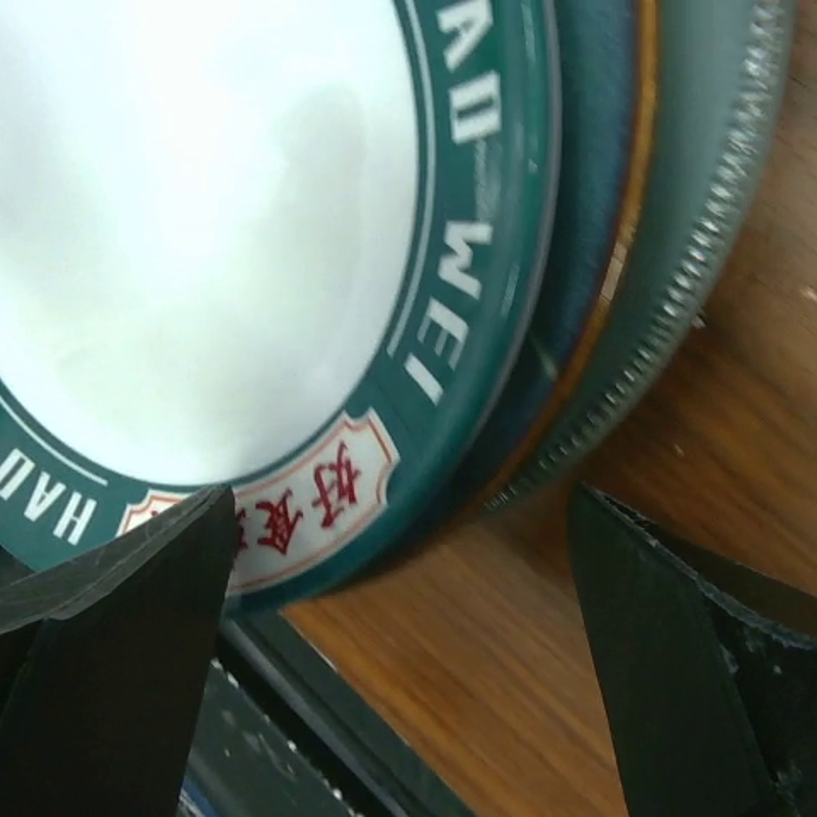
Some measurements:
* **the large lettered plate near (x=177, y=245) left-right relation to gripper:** left
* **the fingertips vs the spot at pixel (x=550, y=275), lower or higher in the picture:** lower
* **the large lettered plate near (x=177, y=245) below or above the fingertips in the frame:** above
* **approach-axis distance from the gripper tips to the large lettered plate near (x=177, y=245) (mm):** 45
